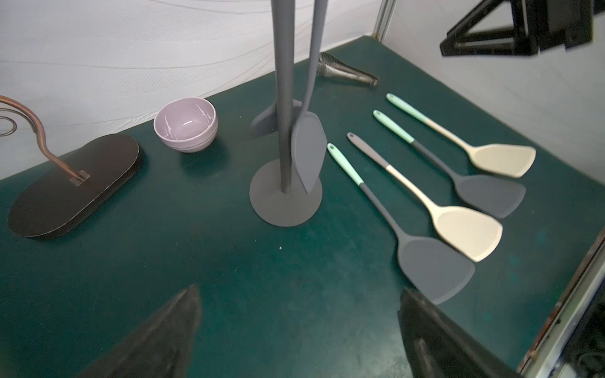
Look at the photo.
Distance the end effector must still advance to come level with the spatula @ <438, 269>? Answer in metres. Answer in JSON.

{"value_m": 0.166}

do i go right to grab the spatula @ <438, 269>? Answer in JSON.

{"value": true}

